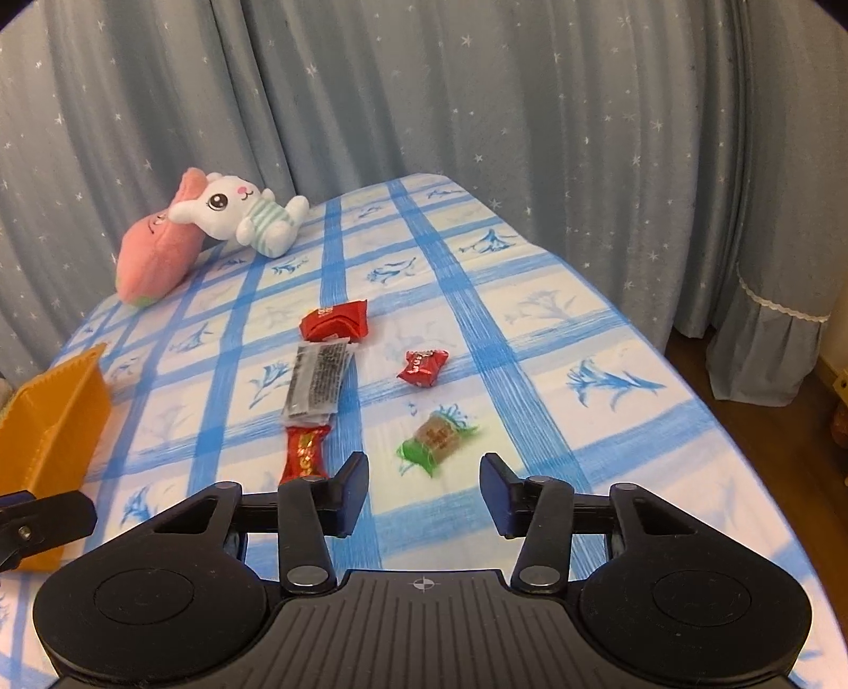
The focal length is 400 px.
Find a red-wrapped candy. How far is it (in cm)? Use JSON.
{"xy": [422, 369], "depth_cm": 26.4}
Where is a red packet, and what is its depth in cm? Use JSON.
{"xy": [343, 319], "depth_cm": 32.2}
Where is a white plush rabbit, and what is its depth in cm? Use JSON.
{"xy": [231, 206], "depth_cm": 45.5}
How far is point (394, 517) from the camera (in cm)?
20.5
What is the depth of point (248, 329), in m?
0.385
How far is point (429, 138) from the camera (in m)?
0.712
